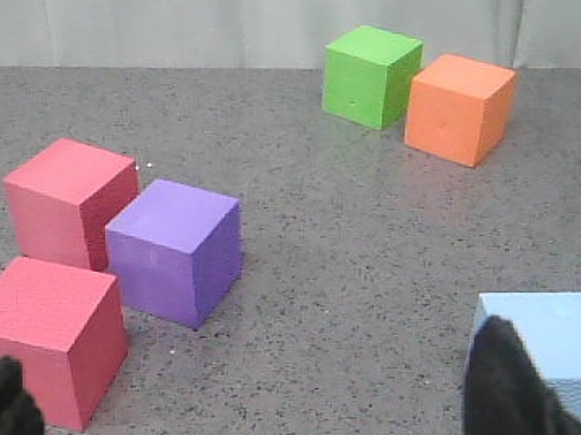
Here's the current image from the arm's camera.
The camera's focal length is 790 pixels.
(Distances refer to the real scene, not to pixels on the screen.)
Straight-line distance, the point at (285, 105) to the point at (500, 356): 62.8 centimeters.
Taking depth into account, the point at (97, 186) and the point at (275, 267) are 12.8 centimeters apart.
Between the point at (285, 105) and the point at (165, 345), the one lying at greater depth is the point at (285, 105).
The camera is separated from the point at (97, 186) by 49.9 centimeters.
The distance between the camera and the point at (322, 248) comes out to 54.8 centimeters.
